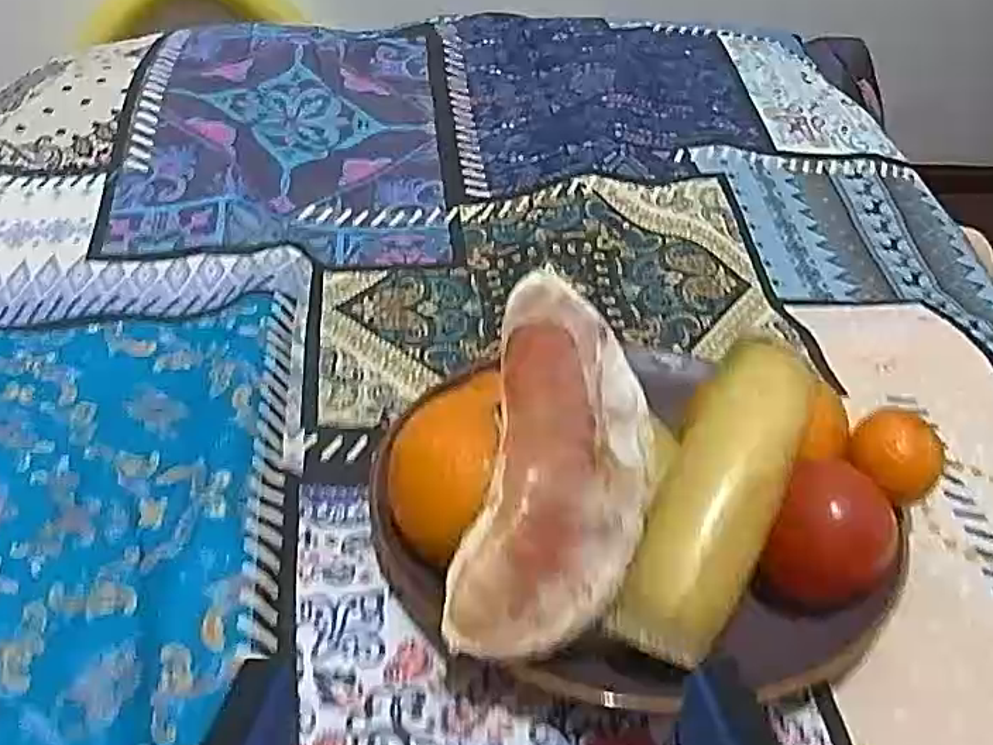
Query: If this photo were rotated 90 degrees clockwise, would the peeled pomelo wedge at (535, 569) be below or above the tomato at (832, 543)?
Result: Above.
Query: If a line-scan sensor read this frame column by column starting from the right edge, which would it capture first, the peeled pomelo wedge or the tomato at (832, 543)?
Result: The tomato.
